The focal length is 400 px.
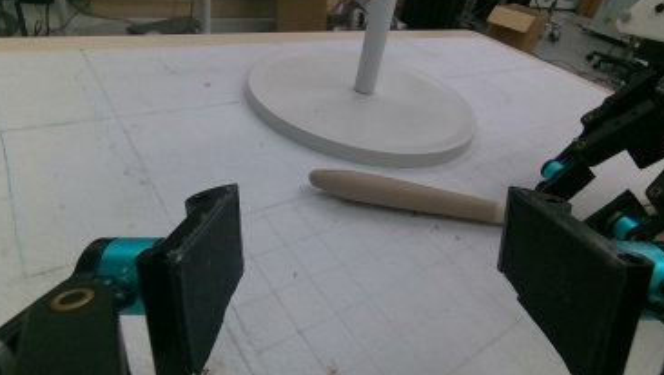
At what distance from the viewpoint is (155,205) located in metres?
0.213

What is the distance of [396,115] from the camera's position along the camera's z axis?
0.333 metres

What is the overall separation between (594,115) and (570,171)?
4.0 centimetres

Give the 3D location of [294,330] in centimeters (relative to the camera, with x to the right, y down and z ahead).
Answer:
(-1.6, 6.1, 16.7)

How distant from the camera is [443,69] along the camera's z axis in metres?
0.496

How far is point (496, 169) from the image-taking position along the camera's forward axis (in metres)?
0.312

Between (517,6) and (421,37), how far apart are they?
9.320 ft

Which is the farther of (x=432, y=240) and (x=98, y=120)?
(x=98, y=120)

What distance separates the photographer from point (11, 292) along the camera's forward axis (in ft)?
0.520

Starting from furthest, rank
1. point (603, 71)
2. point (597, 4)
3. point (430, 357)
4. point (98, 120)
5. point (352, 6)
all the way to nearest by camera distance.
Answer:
point (597, 4)
point (603, 71)
point (352, 6)
point (98, 120)
point (430, 357)

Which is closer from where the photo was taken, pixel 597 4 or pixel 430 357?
pixel 430 357

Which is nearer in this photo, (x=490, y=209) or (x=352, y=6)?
(x=490, y=209)

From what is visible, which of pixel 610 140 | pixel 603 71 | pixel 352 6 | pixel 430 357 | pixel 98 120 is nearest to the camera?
pixel 430 357

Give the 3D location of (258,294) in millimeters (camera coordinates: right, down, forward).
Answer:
(-33, 49, 179)

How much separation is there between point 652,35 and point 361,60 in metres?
0.200

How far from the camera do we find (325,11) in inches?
88.68

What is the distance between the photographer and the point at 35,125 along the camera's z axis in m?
0.250

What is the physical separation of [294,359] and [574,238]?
0.389 ft

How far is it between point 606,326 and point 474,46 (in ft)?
2.075

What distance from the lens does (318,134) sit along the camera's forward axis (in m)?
0.282

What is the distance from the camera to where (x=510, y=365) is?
0.172 metres

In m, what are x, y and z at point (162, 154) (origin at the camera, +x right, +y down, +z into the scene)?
(-0.108, -0.021, 0.250)

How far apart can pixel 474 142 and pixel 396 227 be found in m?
0.155
